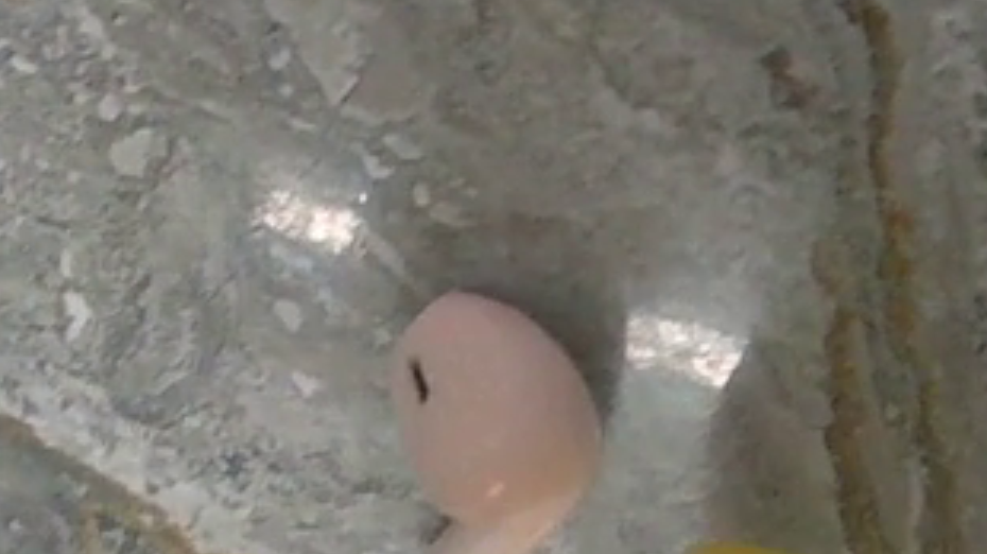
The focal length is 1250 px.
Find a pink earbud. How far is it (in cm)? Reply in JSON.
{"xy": [495, 409], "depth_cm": 8.8}
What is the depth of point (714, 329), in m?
0.092
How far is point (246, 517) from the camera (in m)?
0.115
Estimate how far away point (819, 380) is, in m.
0.091
